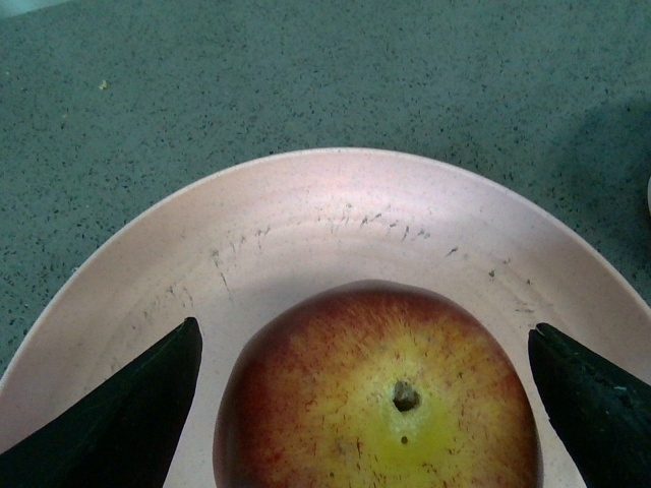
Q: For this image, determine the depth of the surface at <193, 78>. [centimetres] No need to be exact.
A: 26cm.
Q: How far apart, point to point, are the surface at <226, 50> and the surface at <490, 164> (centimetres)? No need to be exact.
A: 19cm.
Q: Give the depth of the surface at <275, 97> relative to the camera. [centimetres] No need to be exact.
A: 24cm.
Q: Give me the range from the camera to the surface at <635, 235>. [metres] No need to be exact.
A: 0.18m.
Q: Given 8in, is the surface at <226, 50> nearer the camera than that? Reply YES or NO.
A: NO.
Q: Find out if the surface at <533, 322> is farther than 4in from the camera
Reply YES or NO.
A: YES.
